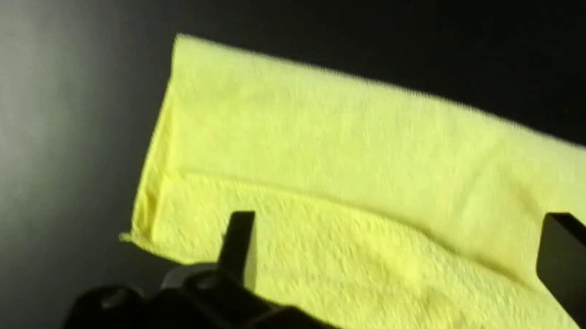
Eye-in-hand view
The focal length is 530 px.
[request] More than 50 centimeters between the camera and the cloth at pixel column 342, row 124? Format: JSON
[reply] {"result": false}
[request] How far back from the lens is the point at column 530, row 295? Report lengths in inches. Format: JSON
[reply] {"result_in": 12.6}
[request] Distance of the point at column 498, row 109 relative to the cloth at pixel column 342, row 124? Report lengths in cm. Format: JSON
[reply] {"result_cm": 9.3}
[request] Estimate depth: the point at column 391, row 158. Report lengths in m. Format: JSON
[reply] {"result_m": 0.317}
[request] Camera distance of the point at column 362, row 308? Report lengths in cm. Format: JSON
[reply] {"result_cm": 32.9}
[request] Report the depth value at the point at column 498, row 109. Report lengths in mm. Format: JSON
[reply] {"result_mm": 312}
